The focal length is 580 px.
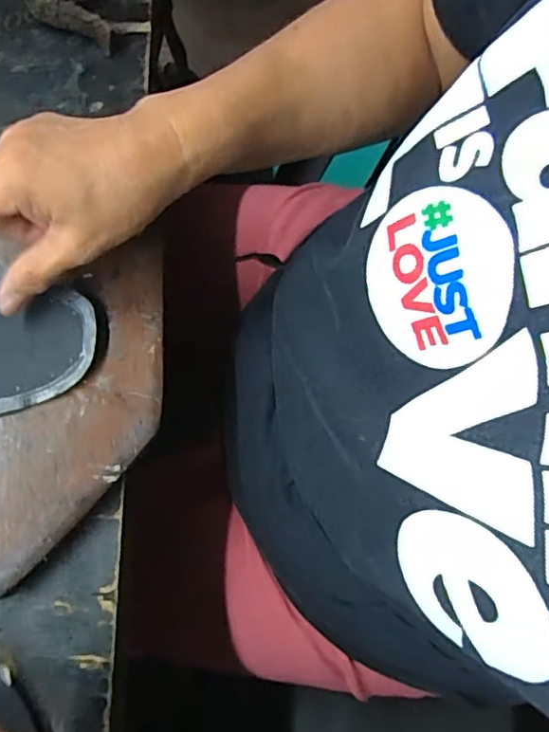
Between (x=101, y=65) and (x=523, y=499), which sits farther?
(x=101, y=65)

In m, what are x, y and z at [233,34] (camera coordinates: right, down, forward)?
(-0.104, -0.703, 1.263)

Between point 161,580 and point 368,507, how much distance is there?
250 millimetres

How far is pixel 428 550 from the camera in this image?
23.7 centimetres

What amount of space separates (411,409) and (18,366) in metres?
0.211

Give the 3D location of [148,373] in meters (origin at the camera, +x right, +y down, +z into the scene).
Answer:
(-0.076, 0.005, 0.328)

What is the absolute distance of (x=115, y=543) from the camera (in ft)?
1.042

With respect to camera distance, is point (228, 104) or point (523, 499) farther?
point (228, 104)

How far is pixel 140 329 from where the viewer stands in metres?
0.334

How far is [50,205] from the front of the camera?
268 mm

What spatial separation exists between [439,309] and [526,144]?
0.204ft

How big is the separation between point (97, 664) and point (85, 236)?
22.6 cm

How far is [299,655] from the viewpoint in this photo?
16.80 inches

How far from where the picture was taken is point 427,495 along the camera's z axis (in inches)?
9.18

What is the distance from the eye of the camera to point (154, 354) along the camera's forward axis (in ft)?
1.089

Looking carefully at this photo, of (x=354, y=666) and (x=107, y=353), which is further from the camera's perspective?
(x=354, y=666)

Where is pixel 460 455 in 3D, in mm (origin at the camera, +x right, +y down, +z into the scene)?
(63, 33, 229)

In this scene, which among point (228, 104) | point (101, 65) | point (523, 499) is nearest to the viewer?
point (523, 499)

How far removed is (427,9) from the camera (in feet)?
1.125

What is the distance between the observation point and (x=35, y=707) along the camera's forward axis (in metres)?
0.285

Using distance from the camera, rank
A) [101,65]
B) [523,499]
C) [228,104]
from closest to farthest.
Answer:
[523,499] → [228,104] → [101,65]

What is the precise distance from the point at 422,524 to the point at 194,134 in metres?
0.209

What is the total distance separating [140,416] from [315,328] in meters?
0.107
